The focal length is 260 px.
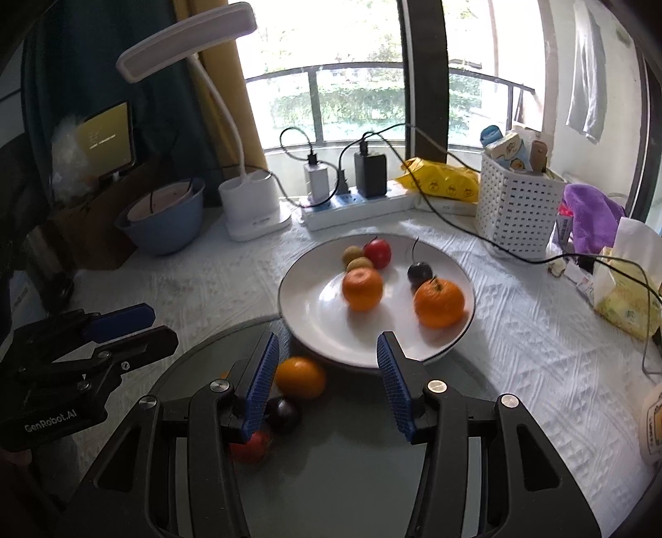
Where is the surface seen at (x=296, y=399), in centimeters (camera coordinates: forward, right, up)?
(16.4, -2.2, -9.2)

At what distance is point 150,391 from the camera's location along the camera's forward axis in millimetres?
178

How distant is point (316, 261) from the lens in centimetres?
27.3

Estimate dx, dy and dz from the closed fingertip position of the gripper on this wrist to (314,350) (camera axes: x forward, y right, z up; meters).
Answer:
(0.041, -0.010, -0.019)

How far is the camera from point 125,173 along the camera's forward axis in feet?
1.139

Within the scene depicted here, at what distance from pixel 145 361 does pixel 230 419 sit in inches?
3.31

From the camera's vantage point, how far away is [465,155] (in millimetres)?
1744

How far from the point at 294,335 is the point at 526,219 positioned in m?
0.286

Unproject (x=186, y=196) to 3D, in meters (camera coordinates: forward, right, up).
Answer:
(0.324, -0.208, 0.109)

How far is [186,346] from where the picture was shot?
0.221m

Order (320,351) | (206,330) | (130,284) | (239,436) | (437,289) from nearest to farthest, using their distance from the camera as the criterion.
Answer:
(239,436)
(320,351)
(437,289)
(206,330)
(130,284)

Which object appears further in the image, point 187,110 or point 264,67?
point 264,67

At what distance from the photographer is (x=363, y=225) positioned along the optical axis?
1.194 ft

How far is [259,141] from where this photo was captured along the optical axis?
37.5 centimetres

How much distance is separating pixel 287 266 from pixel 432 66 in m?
0.407

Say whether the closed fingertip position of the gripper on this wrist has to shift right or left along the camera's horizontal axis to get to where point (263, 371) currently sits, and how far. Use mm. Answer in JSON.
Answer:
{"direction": "left", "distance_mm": 25}

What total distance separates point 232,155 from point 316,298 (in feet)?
0.964

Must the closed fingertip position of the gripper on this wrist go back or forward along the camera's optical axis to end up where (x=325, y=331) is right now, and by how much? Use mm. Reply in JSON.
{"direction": "forward", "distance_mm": 86}

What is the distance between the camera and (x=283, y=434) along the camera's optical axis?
0.145 metres

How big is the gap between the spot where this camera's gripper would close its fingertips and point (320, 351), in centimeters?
4.5

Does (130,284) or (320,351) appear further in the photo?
(130,284)

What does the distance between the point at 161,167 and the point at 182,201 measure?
217 mm

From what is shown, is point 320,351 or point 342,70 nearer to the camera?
point 320,351

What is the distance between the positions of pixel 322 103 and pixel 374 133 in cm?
157.9

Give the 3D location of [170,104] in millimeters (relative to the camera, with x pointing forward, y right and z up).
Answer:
(323, -284, 300)

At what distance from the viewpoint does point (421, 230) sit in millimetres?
332

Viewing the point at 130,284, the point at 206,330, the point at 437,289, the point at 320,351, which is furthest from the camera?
the point at 130,284
